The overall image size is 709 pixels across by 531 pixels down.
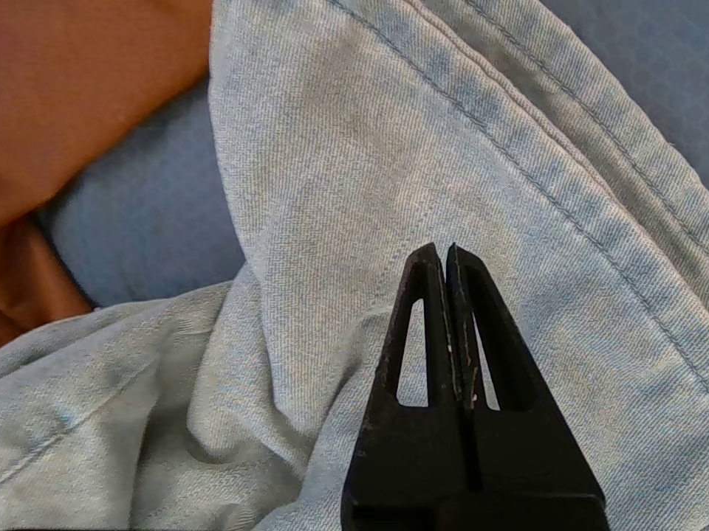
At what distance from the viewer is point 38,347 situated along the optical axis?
0.18 metres

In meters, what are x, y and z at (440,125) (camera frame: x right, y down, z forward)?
(0.027, -0.043, 0.143)

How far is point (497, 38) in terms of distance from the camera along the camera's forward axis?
0.529 ft

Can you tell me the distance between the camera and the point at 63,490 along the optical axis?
0.17m

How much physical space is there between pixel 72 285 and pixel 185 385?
0.313 feet

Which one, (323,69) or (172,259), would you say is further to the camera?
(172,259)

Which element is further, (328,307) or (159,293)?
(159,293)

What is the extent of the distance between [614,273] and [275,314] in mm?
106

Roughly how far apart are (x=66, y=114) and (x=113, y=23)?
0.130 ft

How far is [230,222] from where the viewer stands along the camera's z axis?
202 mm

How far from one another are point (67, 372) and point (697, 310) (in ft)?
0.69

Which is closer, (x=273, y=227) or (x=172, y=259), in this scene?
(x=273, y=227)

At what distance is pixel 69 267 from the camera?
229 mm

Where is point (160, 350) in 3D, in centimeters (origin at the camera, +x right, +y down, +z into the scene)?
(-6.5, 2.9, 16.8)

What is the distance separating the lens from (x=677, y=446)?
0.15 metres

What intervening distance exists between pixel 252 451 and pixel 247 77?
124 millimetres

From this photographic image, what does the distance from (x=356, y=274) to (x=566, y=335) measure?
0.07m

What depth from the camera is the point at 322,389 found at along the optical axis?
0.16m

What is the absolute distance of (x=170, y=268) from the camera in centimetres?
21.4

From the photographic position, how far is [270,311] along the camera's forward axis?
0.498ft

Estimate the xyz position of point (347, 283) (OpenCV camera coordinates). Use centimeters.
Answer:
(-0.2, 0.6, 15.5)
